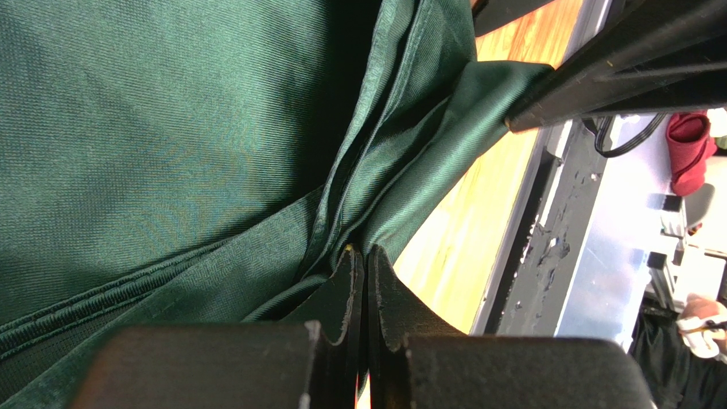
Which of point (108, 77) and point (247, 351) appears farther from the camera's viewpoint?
point (108, 77)

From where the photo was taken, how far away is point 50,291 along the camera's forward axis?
0.315 ft

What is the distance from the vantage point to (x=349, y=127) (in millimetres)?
133

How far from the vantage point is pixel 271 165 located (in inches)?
5.20

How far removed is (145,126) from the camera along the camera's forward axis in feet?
0.343

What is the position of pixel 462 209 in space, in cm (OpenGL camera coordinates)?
(5.7, -0.3, -21.4)

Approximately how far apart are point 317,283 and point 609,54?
0.127 meters

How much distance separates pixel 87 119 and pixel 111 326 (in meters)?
0.057

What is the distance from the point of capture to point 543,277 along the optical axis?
12.26 inches

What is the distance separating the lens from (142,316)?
107 millimetres

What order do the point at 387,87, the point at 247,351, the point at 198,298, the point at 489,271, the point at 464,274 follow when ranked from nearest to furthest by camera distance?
the point at 247,351 < the point at 198,298 < the point at 387,87 < the point at 464,274 < the point at 489,271

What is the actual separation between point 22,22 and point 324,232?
0.315ft

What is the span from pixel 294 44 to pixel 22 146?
0.265 ft

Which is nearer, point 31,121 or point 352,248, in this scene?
point 31,121

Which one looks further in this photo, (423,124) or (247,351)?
(423,124)

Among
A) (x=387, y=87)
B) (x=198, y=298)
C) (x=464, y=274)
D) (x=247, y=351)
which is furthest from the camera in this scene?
(x=464, y=274)

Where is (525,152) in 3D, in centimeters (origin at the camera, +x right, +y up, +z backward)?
(11.4, 3.7, -26.0)

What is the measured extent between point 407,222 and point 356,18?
0.259ft

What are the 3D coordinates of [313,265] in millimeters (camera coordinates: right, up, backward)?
(-19, -23, -139)

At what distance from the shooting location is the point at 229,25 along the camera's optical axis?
0.371 feet

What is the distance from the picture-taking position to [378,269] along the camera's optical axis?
11.2 centimetres

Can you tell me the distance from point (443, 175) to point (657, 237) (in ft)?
2.357

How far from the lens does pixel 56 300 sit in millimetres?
97
